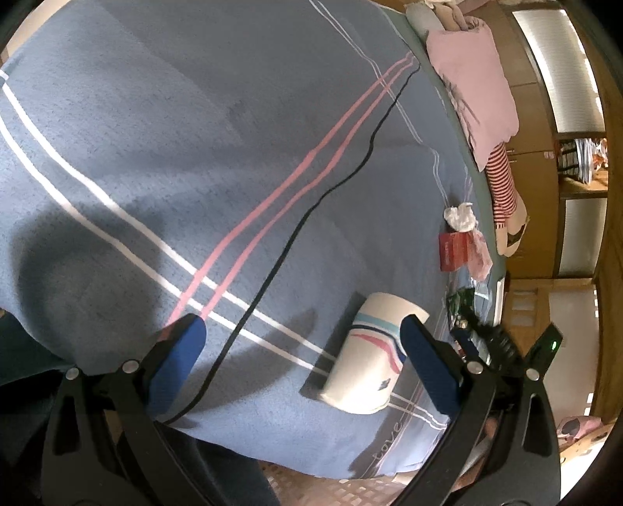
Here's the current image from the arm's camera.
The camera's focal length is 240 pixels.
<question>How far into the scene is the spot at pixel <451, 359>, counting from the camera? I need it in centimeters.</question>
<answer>6.7 cm</answer>
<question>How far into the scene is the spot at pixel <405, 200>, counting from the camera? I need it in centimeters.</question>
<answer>23.9 cm</answer>
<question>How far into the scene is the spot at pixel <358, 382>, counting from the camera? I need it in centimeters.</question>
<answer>13.6 cm</answer>
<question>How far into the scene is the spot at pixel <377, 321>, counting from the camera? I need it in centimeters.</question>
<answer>15.2 cm</answer>
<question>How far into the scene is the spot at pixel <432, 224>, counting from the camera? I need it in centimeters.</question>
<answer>28.8 cm</answer>
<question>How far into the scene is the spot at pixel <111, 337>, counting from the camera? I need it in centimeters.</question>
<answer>7.9 cm</answer>
